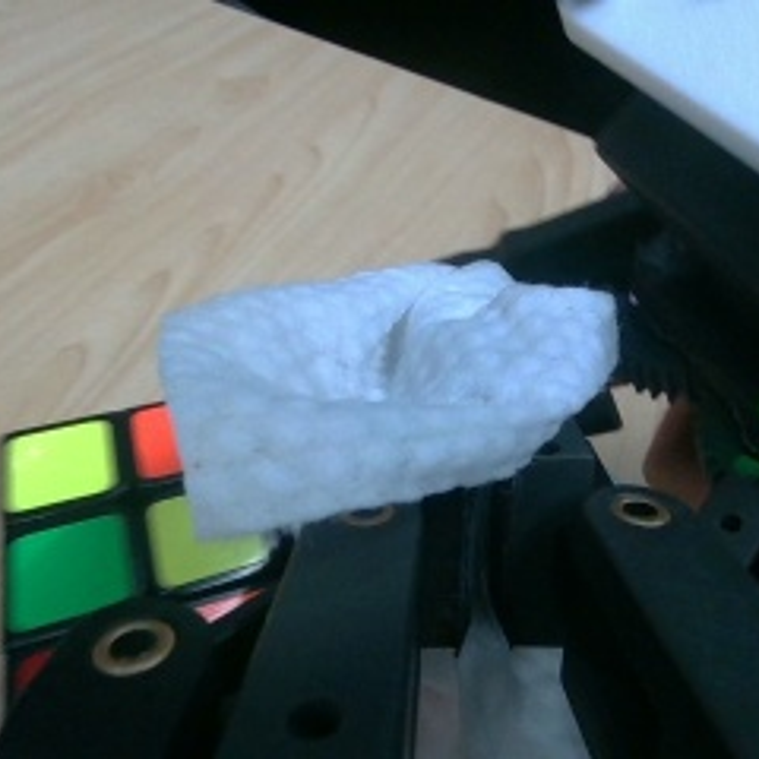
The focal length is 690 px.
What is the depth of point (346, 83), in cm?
40.0
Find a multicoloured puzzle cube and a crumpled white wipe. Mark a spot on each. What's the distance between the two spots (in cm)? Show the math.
Multicoloured puzzle cube: pixel (99, 526), depth ≈ 9.9 cm
Crumpled white wipe: pixel (384, 387), depth ≈ 9.2 cm
Offset across the image ≈ 4.6 cm
Depth offset = 9.9 − 9.2 = 0.7 cm
Total distance = √(offset across the image² + depth offset²) = √(4.6² + 0.7²) = 4.7 cm
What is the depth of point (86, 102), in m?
0.358
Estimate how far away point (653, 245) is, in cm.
12.7
